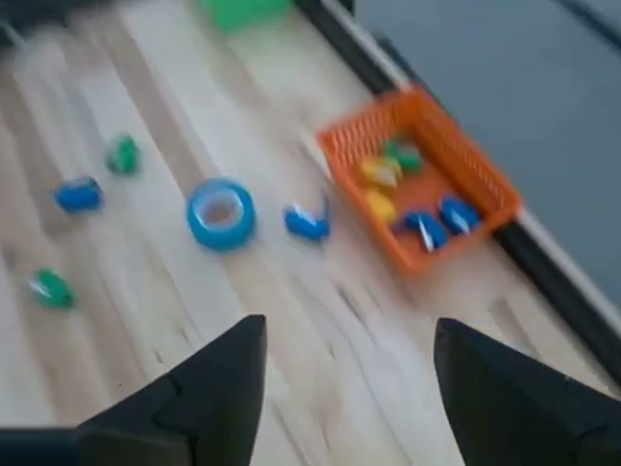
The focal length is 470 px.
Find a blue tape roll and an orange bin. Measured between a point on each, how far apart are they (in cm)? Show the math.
Blue tape roll: at (222, 209), depth ≈ 44.5 cm
Orange bin: at (404, 116), depth ≈ 44.7 cm
Offset in the image plane ≈ 19.4 cm
Depth offset = 44.7 − 44.5 = 0.2 cm
Total distance = √(offset in the image plane² + depth offset²) = √(19.4² + 0.2²) = 19.4 cm
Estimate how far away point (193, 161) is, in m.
0.476
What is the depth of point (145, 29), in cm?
55.9
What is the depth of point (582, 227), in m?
1.382
